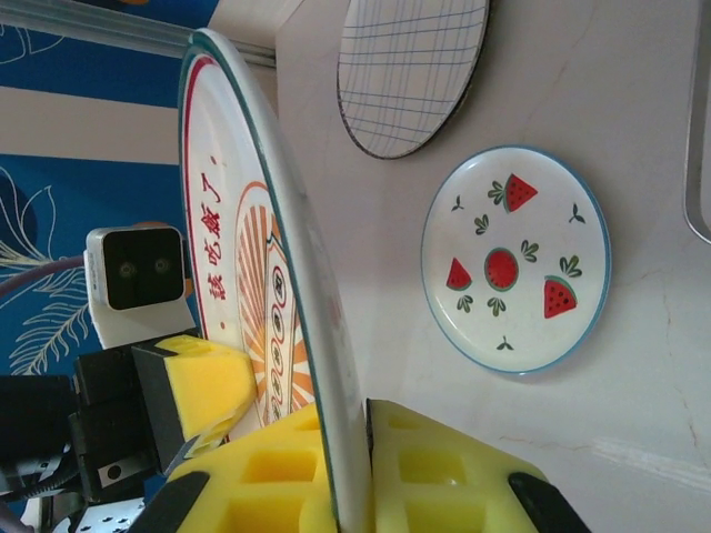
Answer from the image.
Give the depth of the surface at (587, 96) relative to the camera.
(A) 194 millimeters
(B) 340 millimeters
(C) 63 millimeters
(D) 111 millimeters
Answer: B
What depth does the camera see the surface at (379, 321) at?
(A) 918 millimeters
(B) 597 millimeters
(C) 388 millimeters
(D) 252 millimeters
Answer: B
At what distance from the camera does the surface at (171, 30) appear?
(A) 793 millimeters
(B) 2538 millimeters
(C) 1419 millimeters
Answer: A
How far is the surface at (268, 486) away from the surface at (49, 157)?
(A) 537 millimeters
(B) 842 millimeters
(C) 1320 millimeters
Answer: B
